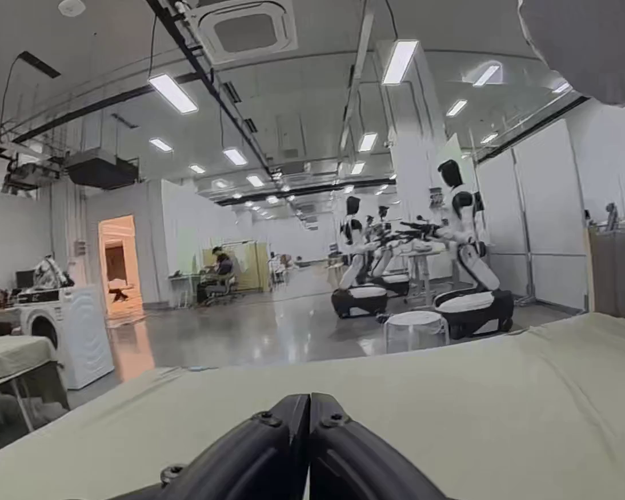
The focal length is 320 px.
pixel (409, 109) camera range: 6.29 m
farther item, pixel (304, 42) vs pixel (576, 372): pixel (304, 42)
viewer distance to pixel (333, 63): 6.70 m
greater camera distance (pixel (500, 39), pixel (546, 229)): pixel (500, 39)
